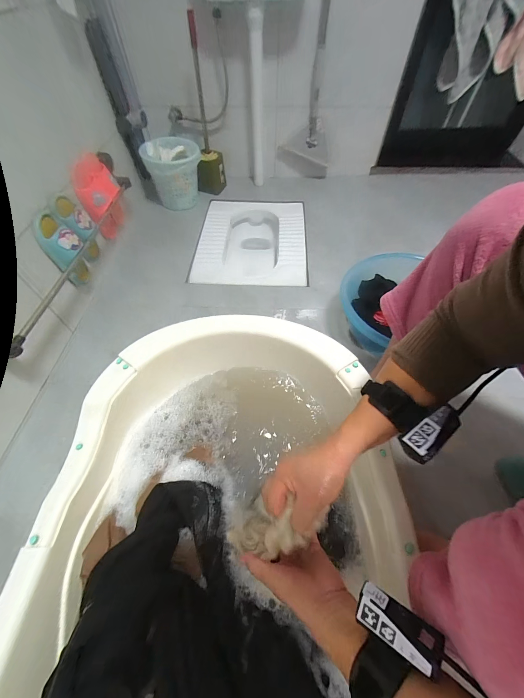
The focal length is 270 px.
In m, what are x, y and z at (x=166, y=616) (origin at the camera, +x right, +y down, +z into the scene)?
(-0.129, 0.361, 0.364)

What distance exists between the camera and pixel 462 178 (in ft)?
4.39

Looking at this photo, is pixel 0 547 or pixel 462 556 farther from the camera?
pixel 0 547

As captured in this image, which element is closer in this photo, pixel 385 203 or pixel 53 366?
pixel 53 366

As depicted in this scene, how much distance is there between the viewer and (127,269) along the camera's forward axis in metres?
0.95

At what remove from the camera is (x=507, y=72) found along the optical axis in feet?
3.79

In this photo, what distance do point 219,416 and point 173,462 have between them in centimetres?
11.6

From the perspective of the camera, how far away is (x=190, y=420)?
54.8cm

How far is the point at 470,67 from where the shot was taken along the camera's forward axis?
3.613 ft

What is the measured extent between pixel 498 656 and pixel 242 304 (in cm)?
83.3

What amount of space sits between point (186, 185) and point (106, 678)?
1.39m

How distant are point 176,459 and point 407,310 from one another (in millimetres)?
492

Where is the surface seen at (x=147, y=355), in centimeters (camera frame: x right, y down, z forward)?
(-22.2, 1.2, 52.4)

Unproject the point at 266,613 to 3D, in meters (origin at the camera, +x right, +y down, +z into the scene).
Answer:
(0.006, 0.364, 0.370)

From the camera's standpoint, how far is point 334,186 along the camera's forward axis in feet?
4.60

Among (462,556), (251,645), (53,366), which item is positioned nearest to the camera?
(462,556)

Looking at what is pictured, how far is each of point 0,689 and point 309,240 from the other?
4.045 feet

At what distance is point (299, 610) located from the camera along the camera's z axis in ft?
0.98

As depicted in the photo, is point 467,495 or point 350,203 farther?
point 350,203

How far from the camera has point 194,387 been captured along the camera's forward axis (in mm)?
603

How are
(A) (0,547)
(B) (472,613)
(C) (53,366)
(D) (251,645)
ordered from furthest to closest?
(C) (53,366)
(A) (0,547)
(D) (251,645)
(B) (472,613)

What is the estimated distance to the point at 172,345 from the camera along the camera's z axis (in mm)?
541

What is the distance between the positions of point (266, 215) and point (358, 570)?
51.66 inches
